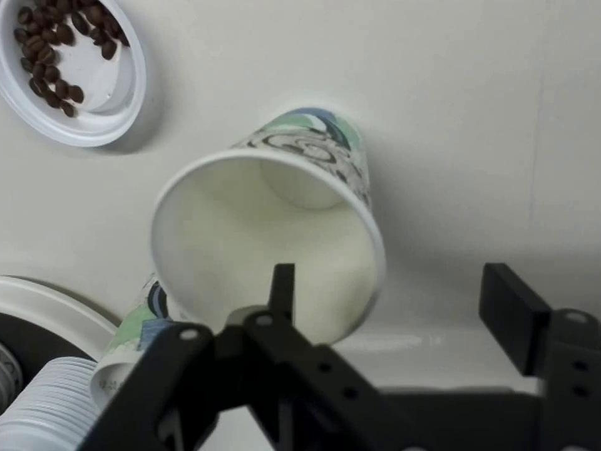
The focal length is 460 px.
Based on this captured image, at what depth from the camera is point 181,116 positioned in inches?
10.66

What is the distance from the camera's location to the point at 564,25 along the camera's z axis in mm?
211

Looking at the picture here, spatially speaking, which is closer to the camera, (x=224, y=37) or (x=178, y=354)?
(x=178, y=354)

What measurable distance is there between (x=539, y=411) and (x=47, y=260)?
13.93 inches

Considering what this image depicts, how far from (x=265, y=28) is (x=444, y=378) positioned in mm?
265

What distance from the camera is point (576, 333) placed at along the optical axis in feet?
0.370

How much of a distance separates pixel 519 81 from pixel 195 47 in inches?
6.64

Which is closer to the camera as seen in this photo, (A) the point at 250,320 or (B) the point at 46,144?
(A) the point at 250,320

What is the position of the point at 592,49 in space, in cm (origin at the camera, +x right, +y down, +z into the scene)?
(13.7, -8.3, 21.4)

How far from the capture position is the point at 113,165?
11.65 inches

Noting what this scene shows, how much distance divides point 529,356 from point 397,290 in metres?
0.172

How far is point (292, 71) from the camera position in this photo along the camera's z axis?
0.245 metres

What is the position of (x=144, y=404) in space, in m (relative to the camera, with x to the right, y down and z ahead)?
(-0.031, 0.035, 0.090)

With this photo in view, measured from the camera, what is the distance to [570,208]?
0.831ft

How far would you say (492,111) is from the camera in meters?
0.236

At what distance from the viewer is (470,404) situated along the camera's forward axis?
0.300 ft

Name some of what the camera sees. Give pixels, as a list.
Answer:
- cup [270, 231]

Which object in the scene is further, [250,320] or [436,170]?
[436,170]
